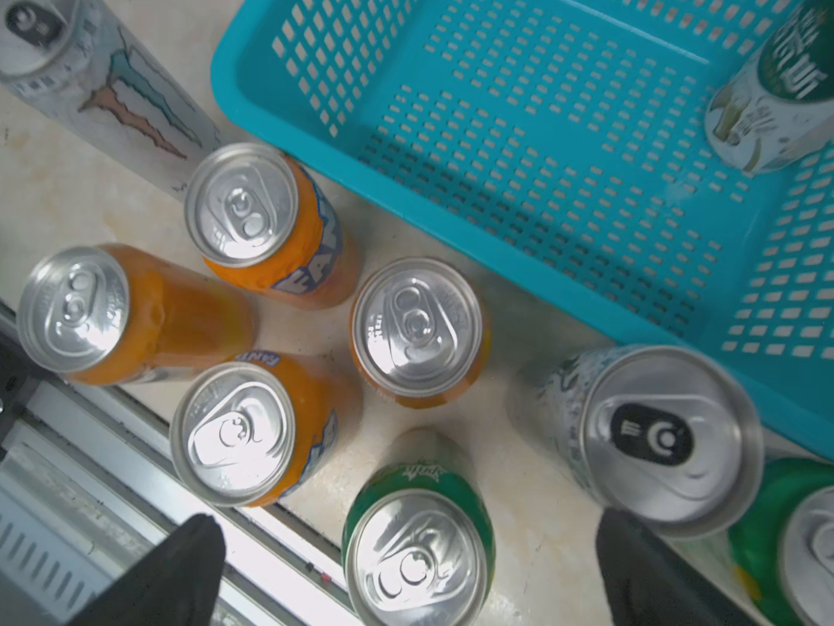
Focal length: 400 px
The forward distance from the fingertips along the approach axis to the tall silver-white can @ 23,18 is 5.3 inches.
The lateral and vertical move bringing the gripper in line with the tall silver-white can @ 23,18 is 6.6 inches left and 4.3 inches up.
